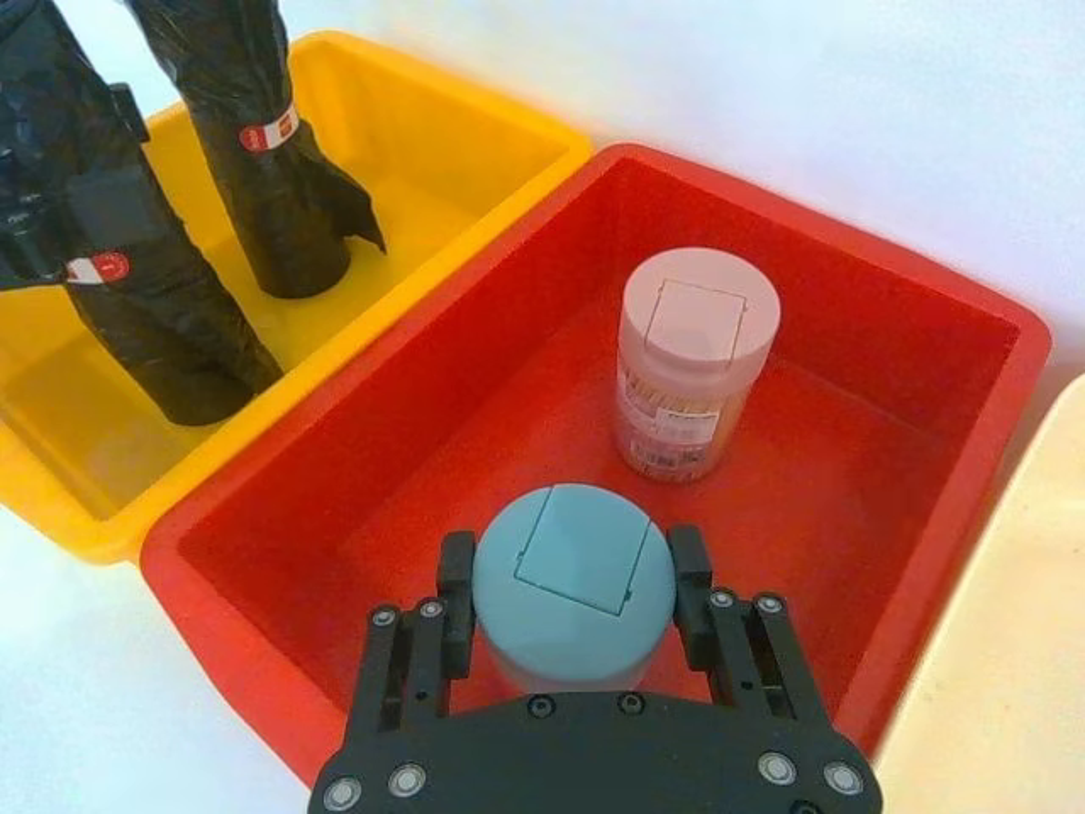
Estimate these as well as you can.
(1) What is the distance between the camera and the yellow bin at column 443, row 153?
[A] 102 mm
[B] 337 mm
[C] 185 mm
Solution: B
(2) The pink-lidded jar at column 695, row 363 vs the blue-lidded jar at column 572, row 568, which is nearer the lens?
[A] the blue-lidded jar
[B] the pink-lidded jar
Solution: A
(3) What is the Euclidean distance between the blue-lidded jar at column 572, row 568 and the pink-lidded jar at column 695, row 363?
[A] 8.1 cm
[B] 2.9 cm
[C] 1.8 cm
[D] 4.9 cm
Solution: A
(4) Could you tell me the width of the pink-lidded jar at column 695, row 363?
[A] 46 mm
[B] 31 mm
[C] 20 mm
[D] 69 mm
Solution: A
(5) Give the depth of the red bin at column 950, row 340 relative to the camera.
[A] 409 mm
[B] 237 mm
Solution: B
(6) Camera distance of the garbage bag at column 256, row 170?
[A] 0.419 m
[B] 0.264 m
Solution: B
